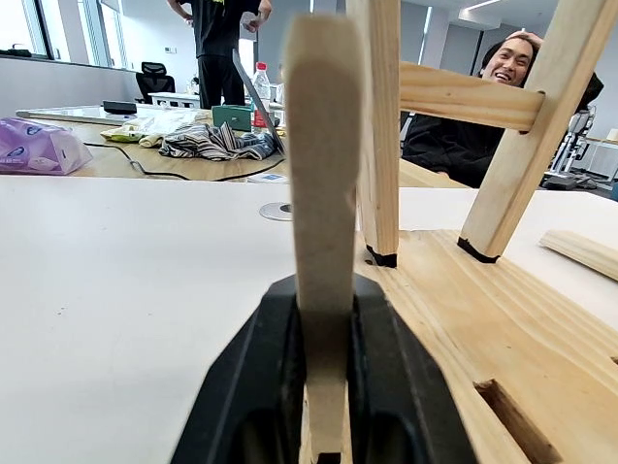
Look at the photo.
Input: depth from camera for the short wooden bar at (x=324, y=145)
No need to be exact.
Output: Roughly 2in.
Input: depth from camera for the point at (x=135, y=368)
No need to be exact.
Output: Roughly 6in.
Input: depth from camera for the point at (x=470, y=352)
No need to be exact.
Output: Roughly 6in.
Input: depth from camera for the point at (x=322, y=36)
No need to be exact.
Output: Roughly 2in.
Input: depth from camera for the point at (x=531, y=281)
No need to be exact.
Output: Roughly 8in.
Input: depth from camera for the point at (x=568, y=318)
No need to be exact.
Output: Roughly 7in.
